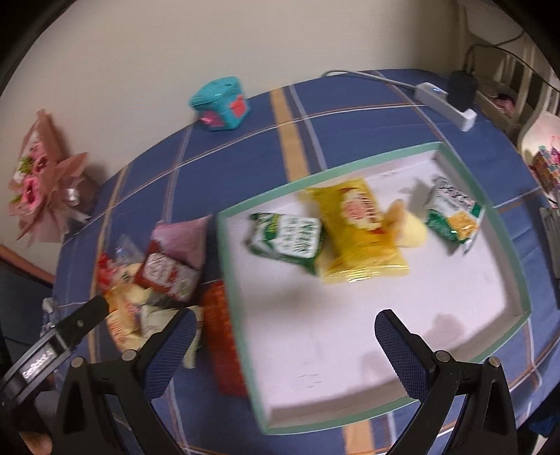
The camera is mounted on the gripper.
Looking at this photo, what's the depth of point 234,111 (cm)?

It's about 31.2 cm away.

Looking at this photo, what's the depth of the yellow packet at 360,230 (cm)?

It's about 15.4 cm away.

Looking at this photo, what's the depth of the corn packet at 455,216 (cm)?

It's about 15.3 cm away.

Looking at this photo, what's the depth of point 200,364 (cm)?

It's about 19.4 cm away.

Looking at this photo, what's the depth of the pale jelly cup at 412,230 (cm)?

It's about 16.1 cm away.

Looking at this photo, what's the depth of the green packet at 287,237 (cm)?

It's about 19.5 cm away.

